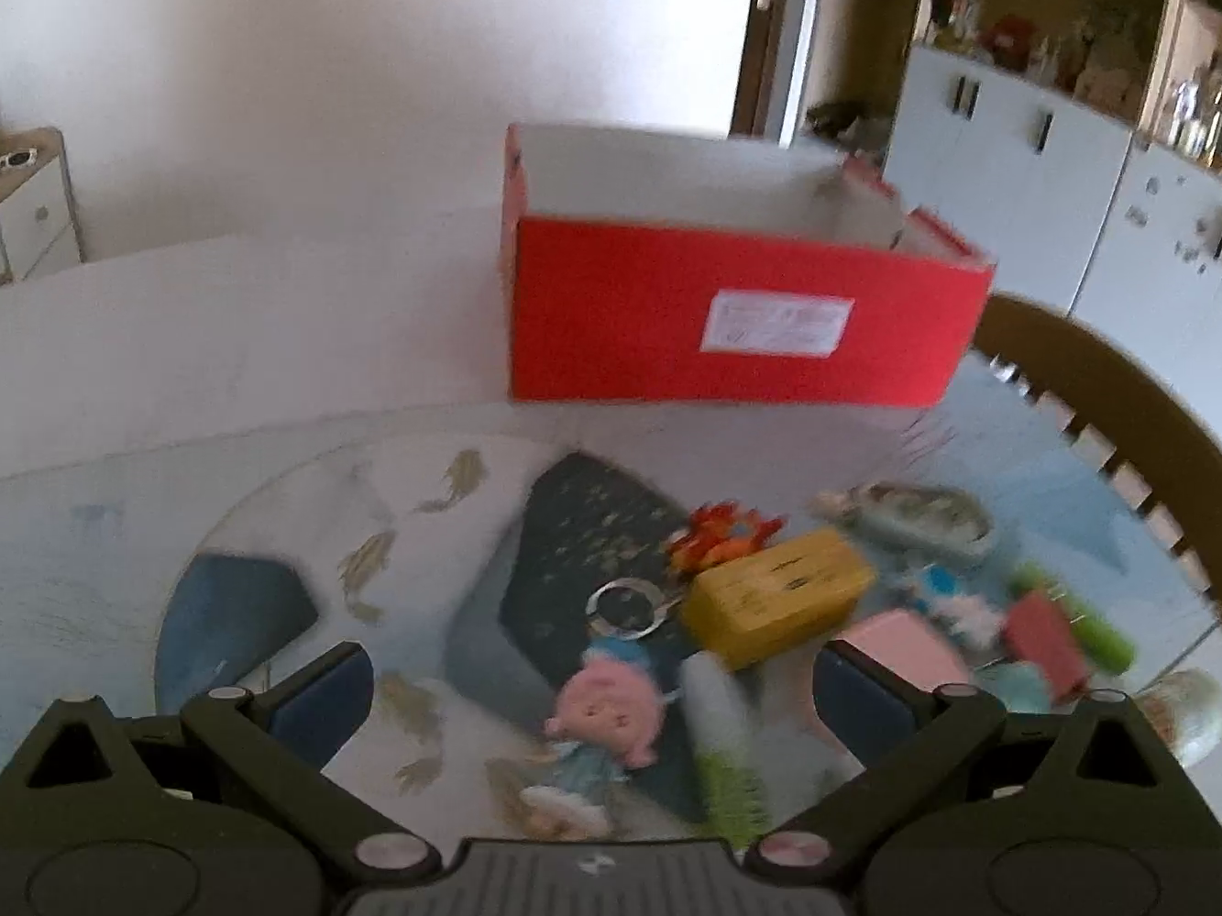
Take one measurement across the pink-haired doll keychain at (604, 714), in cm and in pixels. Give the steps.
True size ≈ 3.6 cm
Edge pixels: (556, 697), (658, 733)
Size in pixels = √((658 - 556)² + (733 - 697)²) = 108 px
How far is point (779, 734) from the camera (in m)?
0.237
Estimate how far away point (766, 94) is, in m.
2.734
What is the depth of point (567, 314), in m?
0.336
